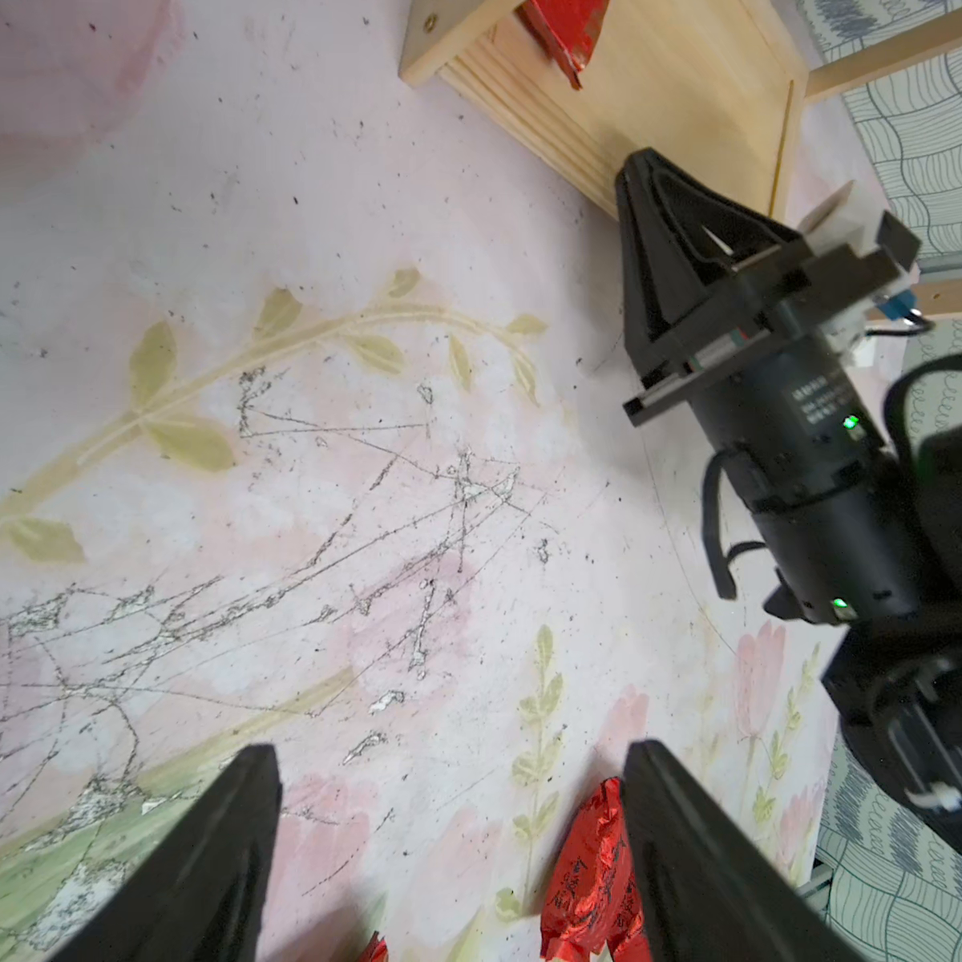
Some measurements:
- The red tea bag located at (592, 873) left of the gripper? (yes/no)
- No
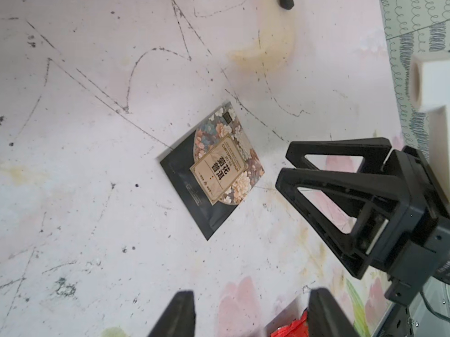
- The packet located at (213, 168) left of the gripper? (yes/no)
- Yes
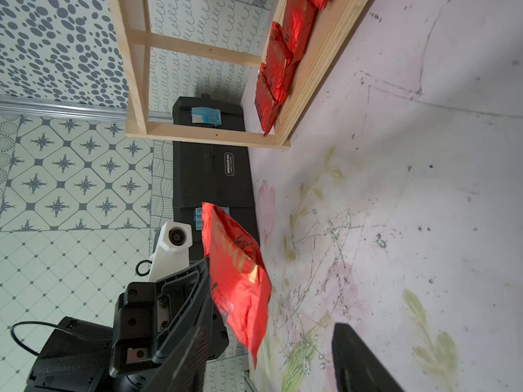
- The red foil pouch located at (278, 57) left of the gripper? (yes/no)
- No
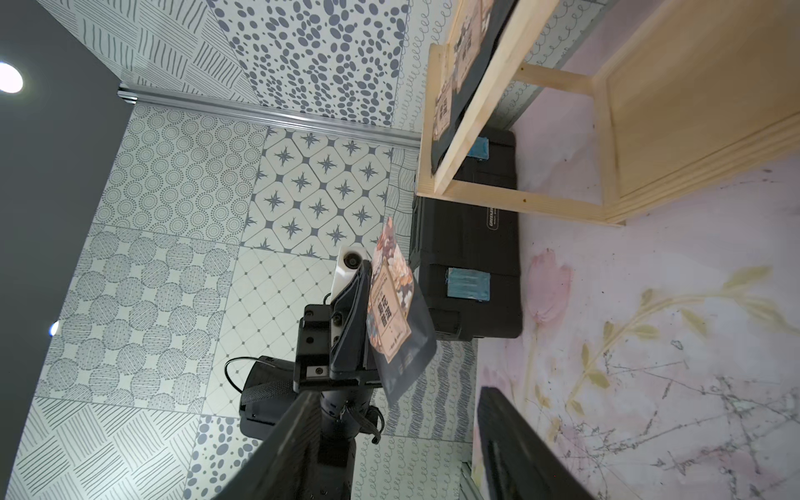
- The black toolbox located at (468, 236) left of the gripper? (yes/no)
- No
